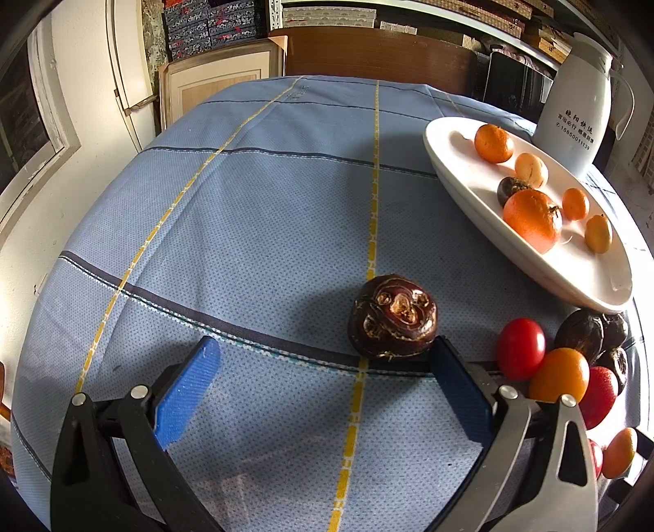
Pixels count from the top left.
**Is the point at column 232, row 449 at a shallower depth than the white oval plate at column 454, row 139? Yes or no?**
yes

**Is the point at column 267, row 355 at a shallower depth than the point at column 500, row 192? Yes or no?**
yes

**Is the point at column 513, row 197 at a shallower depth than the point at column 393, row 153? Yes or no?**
yes

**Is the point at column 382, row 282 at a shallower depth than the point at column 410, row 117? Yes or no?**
yes

